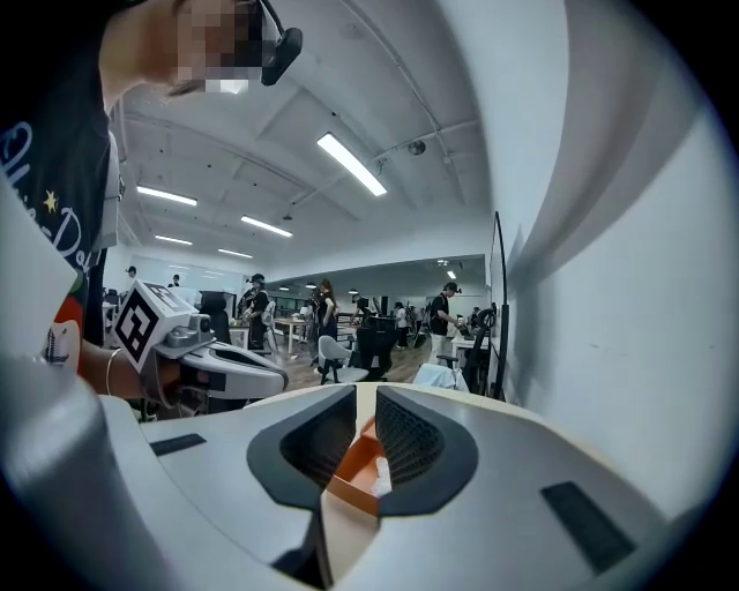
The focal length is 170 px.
Q: how far away is the point at (258, 215) from the camera in this shot
Answer in feet. Answer in JSON.
A: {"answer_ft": 13.5}
Q: what is distance between the point at (425, 182) and the point at (443, 239)
Answer in feet. Answer in JSON.
A: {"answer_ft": 3.5}
Q: So how far is the point at (437, 189) from the point at (500, 197)? Answer in feet. Answer in JSON.
A: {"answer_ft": 5.7}
Q: Find the distance between the point at (437, 189) and the camera. Answer in feet. Answer in JSON.
A: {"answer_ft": 9.1}
Q: Which is the more distant of the point at (297, 177) and the point at (500, 197)? Answer in JSON.
A: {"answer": "point at (297, 177)"}
Q: So how much further back is the point at (443, 239) than the point at (425, 182), then? Answer in feet. Answer in JSON.
A: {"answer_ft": 1.3}
Q: From the camera, how far is the point at (387, 366)? Answer in feet. Answer in JSON.
A: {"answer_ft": 6.8}
